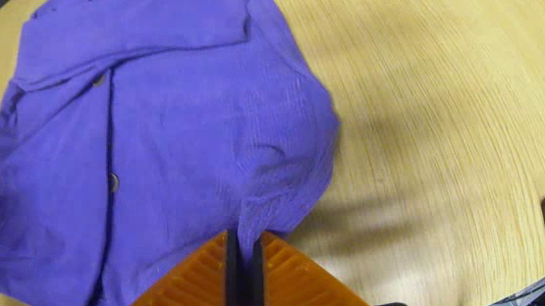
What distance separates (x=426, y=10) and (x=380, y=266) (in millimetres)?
237

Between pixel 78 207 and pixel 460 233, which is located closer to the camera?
pixel 460 233

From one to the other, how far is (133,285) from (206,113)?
169 mm

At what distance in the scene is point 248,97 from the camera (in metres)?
0.235

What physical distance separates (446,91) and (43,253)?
380 millimetres

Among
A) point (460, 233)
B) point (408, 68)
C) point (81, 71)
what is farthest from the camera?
point (81, 71)

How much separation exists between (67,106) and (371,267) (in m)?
0.319

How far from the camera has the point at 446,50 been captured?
218 millimetres

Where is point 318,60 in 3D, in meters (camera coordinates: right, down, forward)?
(0.039, -0.084, 0.243)

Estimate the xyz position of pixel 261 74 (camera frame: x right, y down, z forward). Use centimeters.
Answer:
(-0.8, -6.9, 23.7)

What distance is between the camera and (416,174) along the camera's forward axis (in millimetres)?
207

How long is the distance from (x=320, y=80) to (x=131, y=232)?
0.204 meters

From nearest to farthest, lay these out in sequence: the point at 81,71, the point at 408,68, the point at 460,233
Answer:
the point at 460,233 < the point at 408,68 < the point at 81,71

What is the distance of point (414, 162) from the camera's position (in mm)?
209

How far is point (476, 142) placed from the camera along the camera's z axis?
20.0 cm

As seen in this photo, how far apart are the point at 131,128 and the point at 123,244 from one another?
113 millimetres

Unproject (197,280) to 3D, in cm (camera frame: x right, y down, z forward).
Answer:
(-2.7, 5.7, 11.1)

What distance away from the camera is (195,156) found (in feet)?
0.768

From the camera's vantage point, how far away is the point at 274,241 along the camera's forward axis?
0.146 meters

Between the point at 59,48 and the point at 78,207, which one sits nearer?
the point at 78,207

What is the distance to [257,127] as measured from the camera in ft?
0.742

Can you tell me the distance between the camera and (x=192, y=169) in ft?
0.761
